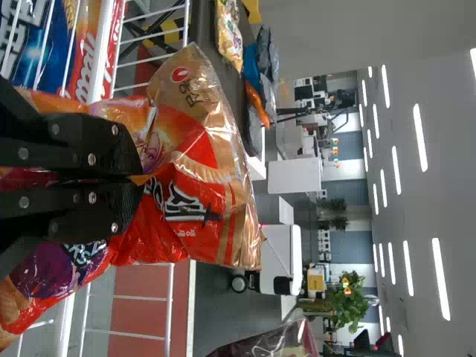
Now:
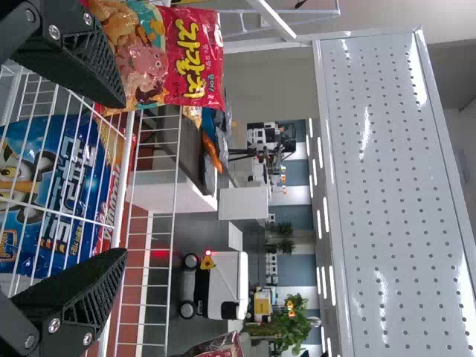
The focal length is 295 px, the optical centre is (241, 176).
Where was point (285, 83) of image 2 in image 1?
[341, 21]
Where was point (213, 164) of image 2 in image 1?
[258, 118]
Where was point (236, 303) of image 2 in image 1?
[290, 279]
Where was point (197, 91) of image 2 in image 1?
out of view
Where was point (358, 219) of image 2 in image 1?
out of view
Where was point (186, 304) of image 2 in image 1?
[237, 278]
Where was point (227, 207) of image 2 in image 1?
[276, 179]
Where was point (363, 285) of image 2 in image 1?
out of view
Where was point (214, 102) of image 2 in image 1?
out of view
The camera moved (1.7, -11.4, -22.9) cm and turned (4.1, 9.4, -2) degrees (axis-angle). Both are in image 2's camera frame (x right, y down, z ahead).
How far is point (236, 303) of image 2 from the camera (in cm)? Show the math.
Match in image 1: (290, 279)
Lens distortion: small
Without the rotation = (290, 279) rotated by (-4.1, -9.4, 2) degrees = (238, 303)
Disparity in x = 238 - 236 = 2 px, too small to triangulate
Depth by eye ≈ 307.9 cm
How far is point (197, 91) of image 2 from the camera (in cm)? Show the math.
Match in image 1: out of view, so can't triangulate
Depth by eye ≈ 50.9 cm
